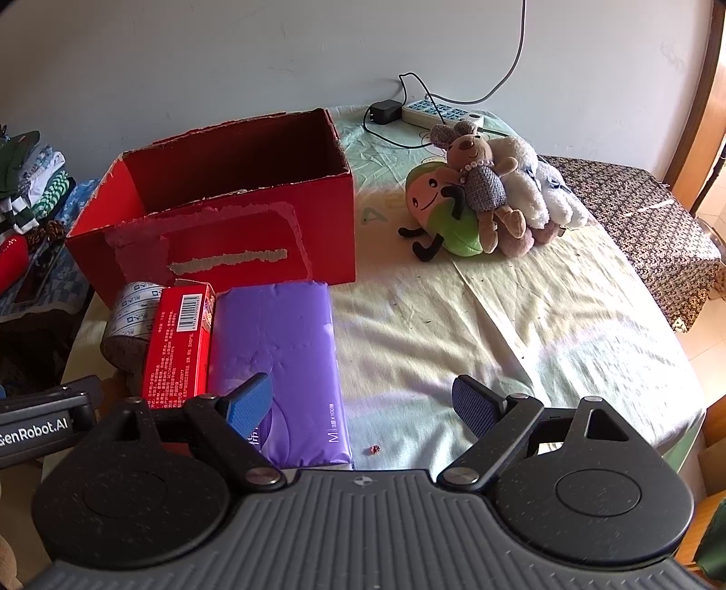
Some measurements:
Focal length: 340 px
**From where this photo was taken, how far away is the point at (x=410, y=383)?**
I'd estimate 28.9 cm.

**From where this photo was taken, how far away is the point at (x=607, y=342)?**
I'd estimate 30.7 cm.

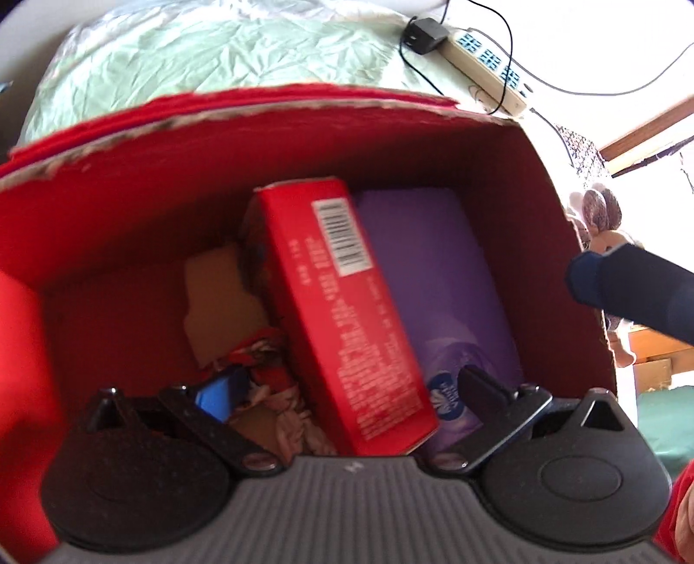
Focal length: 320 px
**From where this photo was taken, how far away is the point at (x=347, y=475)?**
I'd estimate 5.5 cm.

**From where this photo was taken, how far away is the point at (x=288, y=246)?**
I'd estimate 12.7 cm.

